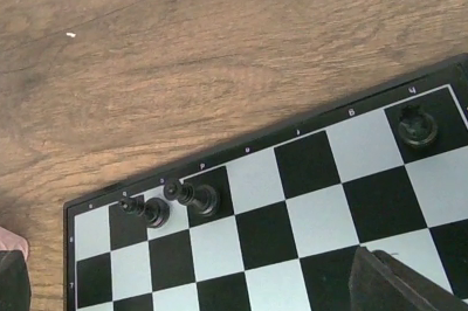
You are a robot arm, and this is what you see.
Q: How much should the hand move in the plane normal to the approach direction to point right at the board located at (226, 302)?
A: 2.1 centimetres to the right, 12.6 centimetres down
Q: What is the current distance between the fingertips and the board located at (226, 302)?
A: 16.9 centimetres
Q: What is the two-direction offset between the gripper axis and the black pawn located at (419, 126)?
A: 10.8 centimetres to the right, 2.3 centimetres down
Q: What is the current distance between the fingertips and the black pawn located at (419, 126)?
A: 16.2 centimetres
